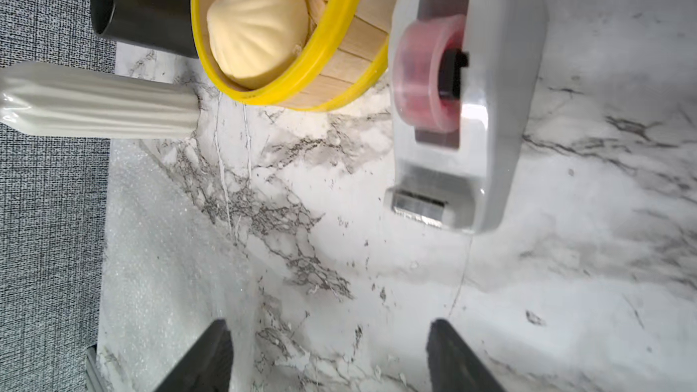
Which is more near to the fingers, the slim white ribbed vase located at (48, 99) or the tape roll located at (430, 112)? It's the tape roll that's closer.
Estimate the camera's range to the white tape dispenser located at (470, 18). That's 133 millimetres.
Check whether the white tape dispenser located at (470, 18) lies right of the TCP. yes
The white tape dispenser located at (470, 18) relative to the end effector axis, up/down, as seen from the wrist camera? About 73 millimetres up.
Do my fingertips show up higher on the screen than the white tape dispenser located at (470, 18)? No.
